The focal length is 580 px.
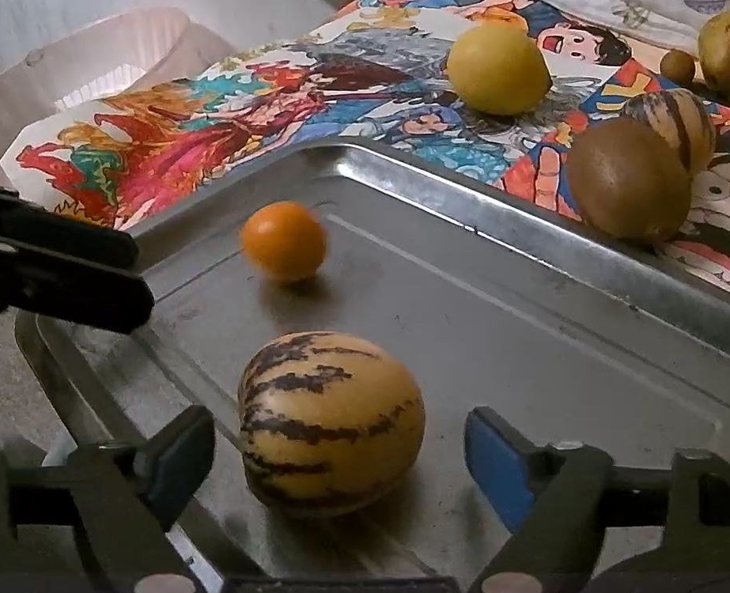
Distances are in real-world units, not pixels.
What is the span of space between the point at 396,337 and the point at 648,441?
10.0 cm

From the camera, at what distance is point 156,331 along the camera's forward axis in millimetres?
238

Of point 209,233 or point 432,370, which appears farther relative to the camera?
point 209,233

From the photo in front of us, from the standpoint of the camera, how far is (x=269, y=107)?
0.373m

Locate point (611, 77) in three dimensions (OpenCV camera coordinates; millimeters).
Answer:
(167, -145, 353)

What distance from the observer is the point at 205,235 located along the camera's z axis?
283 millimetres

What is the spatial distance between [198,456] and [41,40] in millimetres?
2136

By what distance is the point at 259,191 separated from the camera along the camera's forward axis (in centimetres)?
30.0

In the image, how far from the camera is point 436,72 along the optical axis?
405mm

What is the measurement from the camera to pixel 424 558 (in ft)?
0.516

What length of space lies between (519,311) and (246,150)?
0.656ft

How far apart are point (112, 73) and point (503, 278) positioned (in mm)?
1107

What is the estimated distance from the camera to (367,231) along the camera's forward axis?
0.275 m

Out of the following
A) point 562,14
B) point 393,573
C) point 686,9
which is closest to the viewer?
point 393,573

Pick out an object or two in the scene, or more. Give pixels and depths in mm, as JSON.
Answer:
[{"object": "striped melon", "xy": [330, 422], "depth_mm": 126}]

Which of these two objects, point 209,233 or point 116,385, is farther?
point 209,233

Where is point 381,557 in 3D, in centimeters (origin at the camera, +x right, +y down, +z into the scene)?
(0.5, 7.5, 15.9)

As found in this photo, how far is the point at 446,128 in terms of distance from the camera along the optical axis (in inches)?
13.52
